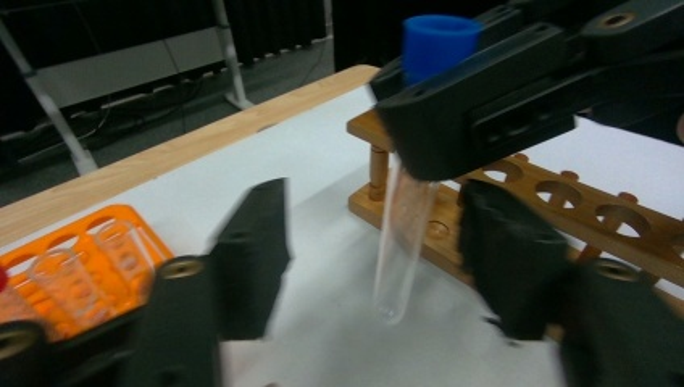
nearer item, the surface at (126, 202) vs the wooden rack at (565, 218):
The wooden rack at (565, 218)
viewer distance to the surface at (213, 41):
162 cm
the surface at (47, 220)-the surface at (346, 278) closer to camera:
The surface at (346, 278)
